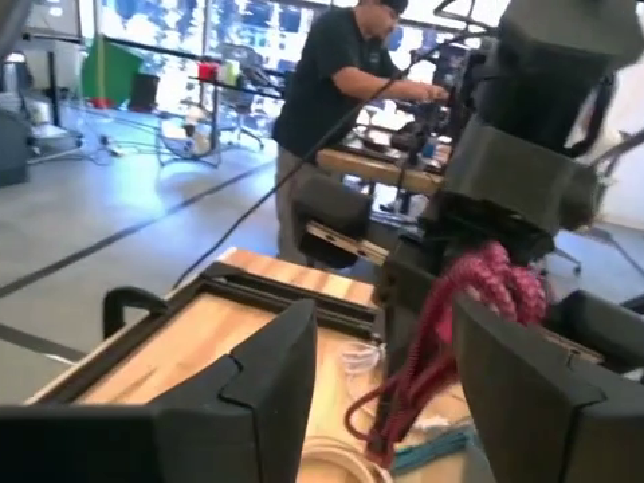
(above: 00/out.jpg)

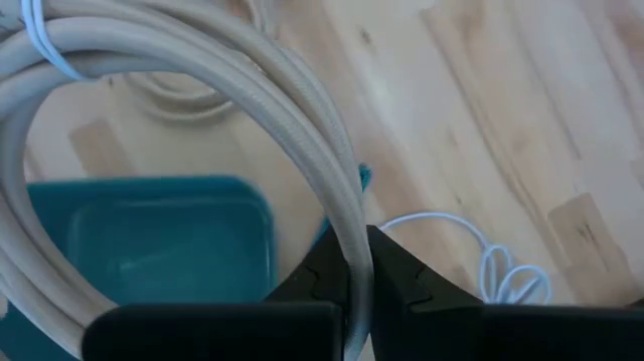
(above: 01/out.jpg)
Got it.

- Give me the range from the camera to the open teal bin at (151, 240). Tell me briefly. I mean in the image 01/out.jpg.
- 0.29 m.
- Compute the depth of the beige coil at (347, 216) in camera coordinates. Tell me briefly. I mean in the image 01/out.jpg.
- 0.08 m.
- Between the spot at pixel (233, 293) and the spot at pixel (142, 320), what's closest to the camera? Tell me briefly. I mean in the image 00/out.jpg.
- The spot at pixel (142, 320) is closer to the camera.
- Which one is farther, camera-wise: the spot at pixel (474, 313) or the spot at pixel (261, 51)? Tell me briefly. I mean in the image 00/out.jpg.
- The spot at pixel (261, 51) is deeper.
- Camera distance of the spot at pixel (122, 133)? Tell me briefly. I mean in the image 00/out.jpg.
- Maybe 4.84 m.
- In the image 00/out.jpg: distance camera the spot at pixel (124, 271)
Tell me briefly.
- Around 2.48 m.
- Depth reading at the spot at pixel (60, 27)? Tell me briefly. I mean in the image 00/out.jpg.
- It's roughly 3.93 m from the lens.
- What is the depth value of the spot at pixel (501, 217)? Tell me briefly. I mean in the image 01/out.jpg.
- Roughly 0.29 m from the viewpoint.
